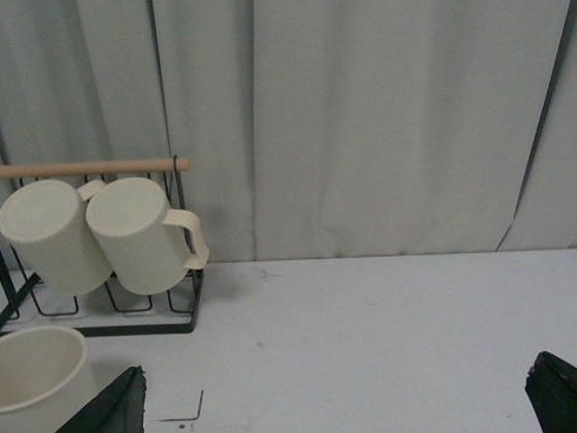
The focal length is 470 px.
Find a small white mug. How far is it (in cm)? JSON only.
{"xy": [40, 219], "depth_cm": 42.5}
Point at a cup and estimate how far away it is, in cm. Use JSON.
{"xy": [23, 387], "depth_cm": 40.2}
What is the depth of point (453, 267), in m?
0.630
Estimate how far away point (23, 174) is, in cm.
48.9
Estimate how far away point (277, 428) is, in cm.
40.8
